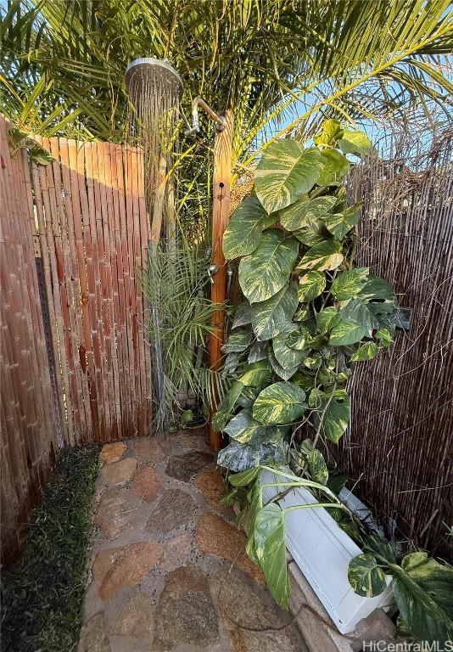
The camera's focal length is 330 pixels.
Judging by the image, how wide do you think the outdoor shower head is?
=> 232 mm
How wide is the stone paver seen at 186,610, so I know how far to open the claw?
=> 276 mm
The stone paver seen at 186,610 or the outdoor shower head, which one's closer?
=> the stone paver
